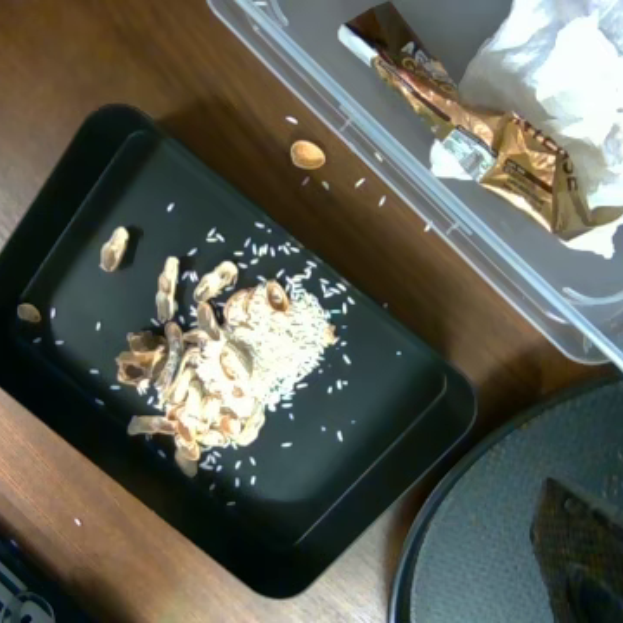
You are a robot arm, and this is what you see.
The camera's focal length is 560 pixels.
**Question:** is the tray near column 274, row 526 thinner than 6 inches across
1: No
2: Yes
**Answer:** 1

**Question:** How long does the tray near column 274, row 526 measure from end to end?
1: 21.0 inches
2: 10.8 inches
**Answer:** 2

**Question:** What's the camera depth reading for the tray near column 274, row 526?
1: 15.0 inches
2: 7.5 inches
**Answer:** 1

